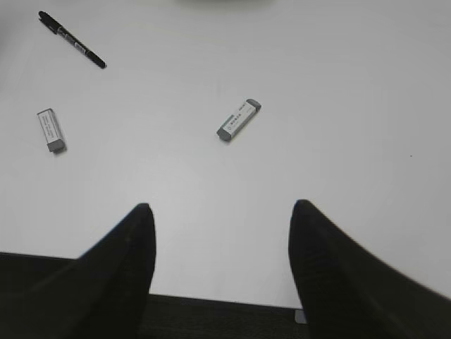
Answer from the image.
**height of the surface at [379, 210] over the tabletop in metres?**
0.000 m

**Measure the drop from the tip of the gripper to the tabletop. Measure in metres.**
0.214 m

